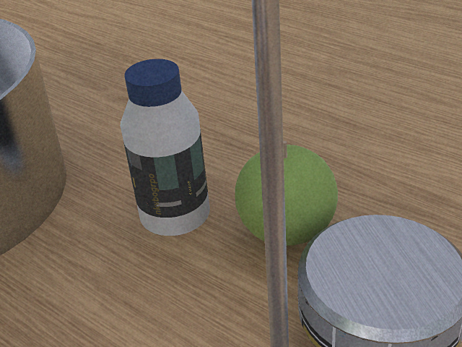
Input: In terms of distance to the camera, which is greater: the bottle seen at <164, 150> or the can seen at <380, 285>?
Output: The bottle.
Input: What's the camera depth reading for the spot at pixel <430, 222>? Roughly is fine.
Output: About 40 cm.
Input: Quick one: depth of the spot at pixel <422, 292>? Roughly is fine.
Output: About 31 cm.
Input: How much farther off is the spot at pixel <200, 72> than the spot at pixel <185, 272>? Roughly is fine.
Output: About 18 cm.
